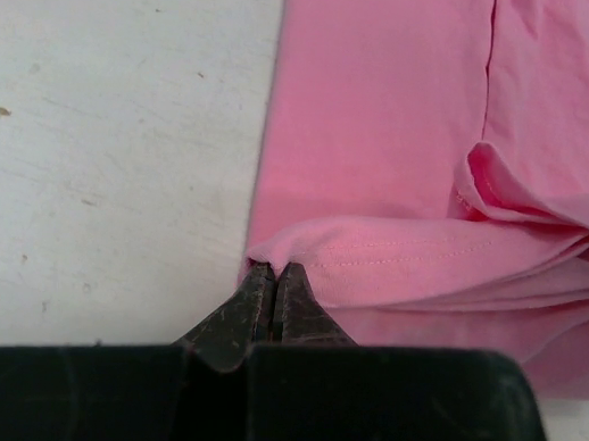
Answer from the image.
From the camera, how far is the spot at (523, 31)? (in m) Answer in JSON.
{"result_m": 0.281}
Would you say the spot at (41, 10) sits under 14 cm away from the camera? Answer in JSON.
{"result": false}
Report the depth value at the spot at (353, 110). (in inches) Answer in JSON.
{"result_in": 10.3}
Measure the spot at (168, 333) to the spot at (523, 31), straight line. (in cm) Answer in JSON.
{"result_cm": 28.0}
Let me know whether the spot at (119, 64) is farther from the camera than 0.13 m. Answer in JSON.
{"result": true}
